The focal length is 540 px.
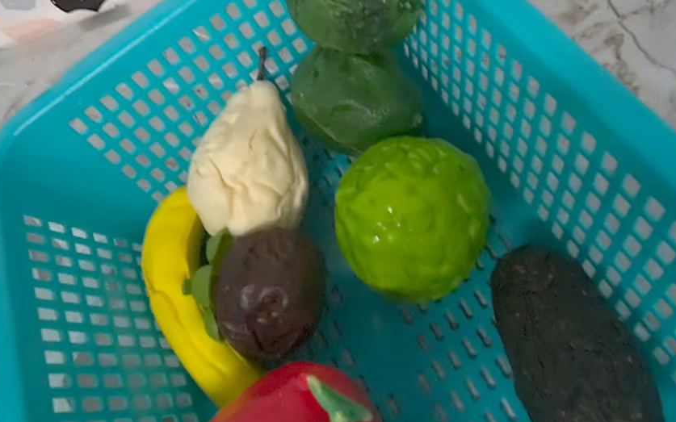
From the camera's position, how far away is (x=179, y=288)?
304mm

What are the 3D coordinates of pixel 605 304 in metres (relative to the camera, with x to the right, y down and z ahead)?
(0.106, 0.034, 0.217)

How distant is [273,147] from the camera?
29.0cm

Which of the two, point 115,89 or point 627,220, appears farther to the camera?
point 115,89

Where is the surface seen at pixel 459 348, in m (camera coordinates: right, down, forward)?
(0.060, 0.061, 0.274)

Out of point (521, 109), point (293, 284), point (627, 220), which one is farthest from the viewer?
point (293, 284)

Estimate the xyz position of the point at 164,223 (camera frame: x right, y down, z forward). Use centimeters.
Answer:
(-10.2, 0.5, 32.5)

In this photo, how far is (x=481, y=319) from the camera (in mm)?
274

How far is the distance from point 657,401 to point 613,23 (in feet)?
0.664

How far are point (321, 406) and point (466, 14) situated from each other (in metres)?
0.164

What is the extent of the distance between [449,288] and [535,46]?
0.111m

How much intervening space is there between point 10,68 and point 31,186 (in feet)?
0.876

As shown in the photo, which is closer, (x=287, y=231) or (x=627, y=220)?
(x=627, y=220)

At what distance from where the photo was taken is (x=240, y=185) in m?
0.284

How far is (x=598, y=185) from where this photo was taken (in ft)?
0.683

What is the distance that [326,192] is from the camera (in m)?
0.329

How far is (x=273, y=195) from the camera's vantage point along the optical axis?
288mm

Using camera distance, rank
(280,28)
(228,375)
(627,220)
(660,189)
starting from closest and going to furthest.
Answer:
(660,189), (627,220), (228,375), (280,28)

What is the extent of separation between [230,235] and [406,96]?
114mm

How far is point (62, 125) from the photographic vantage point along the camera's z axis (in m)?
0.298

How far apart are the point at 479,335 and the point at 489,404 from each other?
0.030 metres

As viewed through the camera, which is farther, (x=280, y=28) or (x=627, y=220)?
(x=280, y=28)

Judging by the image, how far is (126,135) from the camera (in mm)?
316
